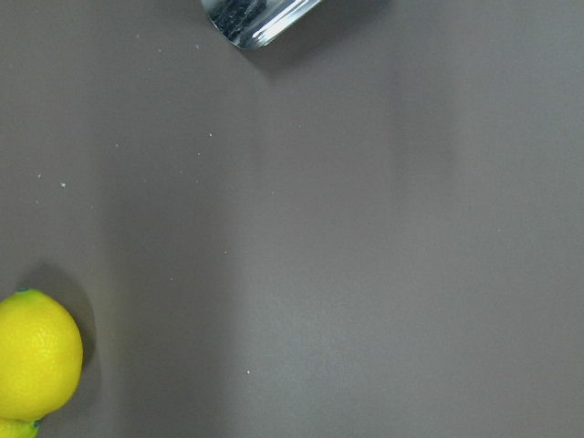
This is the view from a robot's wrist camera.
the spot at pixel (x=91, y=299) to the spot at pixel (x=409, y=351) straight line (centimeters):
25
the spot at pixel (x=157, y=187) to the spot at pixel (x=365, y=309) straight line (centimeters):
18
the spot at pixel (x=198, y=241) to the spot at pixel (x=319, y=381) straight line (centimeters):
14
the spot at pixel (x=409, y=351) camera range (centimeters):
32
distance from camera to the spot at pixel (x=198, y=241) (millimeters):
318
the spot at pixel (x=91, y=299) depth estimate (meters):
0.33
